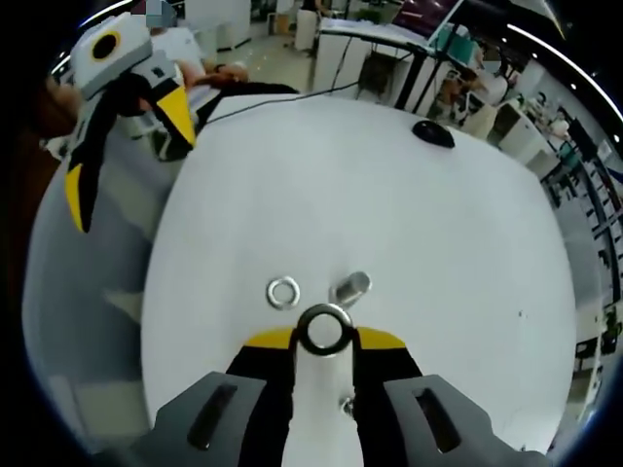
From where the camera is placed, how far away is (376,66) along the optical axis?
1.501 meters

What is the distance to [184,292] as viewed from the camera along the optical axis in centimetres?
19.2

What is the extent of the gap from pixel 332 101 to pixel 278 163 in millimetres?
222

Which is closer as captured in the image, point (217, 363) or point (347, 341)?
point (347, 341)

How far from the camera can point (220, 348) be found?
17.4cm

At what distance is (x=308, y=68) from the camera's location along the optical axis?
2.040 meters

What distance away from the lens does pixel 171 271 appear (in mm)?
199

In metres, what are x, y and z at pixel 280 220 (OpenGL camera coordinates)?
(-0.044, 0.021, -0.241)

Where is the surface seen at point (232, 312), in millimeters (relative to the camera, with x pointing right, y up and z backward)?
(-89, -78, -192)

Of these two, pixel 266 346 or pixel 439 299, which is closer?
pixel 266 346

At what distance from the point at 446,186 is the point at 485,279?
172 millimetres

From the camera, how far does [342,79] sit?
1.522m

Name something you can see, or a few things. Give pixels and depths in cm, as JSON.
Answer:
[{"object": "washer", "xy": [323, 330], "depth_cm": 19.6}, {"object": "large bolt", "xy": [350, 288], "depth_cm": 15.8}]

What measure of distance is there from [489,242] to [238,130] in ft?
1.557

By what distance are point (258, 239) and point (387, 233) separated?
6.16 inches

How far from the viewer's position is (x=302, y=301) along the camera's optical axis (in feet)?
0.676

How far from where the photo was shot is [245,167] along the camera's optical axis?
270mm

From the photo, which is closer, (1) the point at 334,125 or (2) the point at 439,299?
(2) the point at 439,299
